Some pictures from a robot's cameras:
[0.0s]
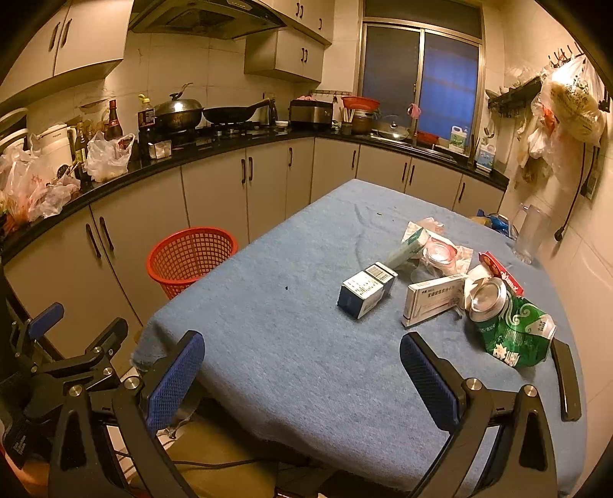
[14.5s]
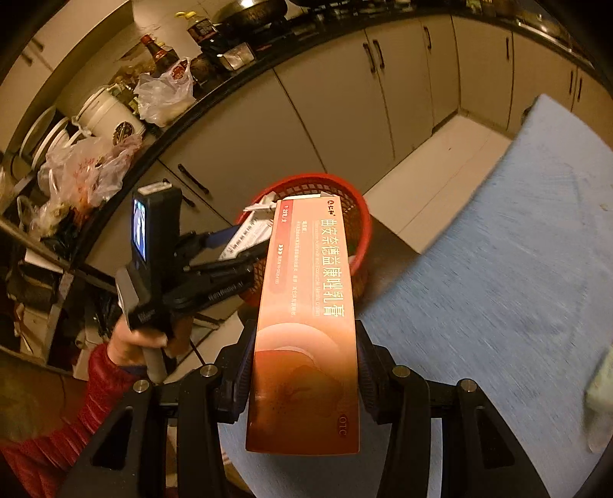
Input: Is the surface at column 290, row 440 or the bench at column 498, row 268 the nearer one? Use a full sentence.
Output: Between the bench at column 498, row 268 and the surface at column 290, row 440, the nearer to the camera turns out to be the surface at column 290, row 440.
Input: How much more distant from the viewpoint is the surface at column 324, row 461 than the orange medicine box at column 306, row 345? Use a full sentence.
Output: The extra depth of the surface at column 324, row 461 over the orange medicine box at column 306, row 345 is 2.3 cm.
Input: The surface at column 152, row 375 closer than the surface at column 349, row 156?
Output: Yes.
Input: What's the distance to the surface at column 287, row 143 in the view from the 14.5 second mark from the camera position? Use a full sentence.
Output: The scene depth at the surface at column 287, row 143 in the view from the 14.5 second mark is 67.3 cm.
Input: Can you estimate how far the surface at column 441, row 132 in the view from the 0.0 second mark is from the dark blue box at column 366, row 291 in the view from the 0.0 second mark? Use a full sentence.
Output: The distance from the dark blue box at column 366, row 291 in the view from the 0.0 second mark to the surface at column 441, row 132 in the view from the 0.0 second mark is 213.8 cm.
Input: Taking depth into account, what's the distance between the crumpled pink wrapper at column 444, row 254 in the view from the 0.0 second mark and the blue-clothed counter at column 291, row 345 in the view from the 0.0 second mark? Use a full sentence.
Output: A string stretched from the crumpled pink wrapper at column 444, row 254 in the view from the 0.0 second mark to the blue-clothed counter at column 291, row 345 in the view from the 0.0 second mark would measure 28.0 cm.
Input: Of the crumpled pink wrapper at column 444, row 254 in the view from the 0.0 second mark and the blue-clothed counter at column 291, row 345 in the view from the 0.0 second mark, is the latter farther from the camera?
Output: No.
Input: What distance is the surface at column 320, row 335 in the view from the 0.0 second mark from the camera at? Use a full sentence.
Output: The surface at column 320, row 335 in the view from the 0.0 second mark has a depth from the camera of 24.6 cm.
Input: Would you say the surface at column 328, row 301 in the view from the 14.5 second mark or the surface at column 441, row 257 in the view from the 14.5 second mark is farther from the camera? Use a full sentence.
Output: Between the surface at column 328, row 301 in the view from the 14.5 second mark and the surface at column 441, row 257 in the view from the 14.5 second mark, the object deeper in the scene is the surface at column 441, row 257 in the view from the 14.5 second mark.
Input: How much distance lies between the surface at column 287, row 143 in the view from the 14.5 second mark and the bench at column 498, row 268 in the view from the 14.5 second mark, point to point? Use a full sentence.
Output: The distance separating the surface at column 287, row 143 in the view from the 14.5 second mark and the bench at column 498, row 268 in the view from the 14.5 second mark is roughly 69.4 cm.
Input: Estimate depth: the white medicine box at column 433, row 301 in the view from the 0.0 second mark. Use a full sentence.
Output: Relative to the camera, the white medicine box at column 433, row 301 in the view from the 0.0 second mark sits at a depth of 25.7 cm.
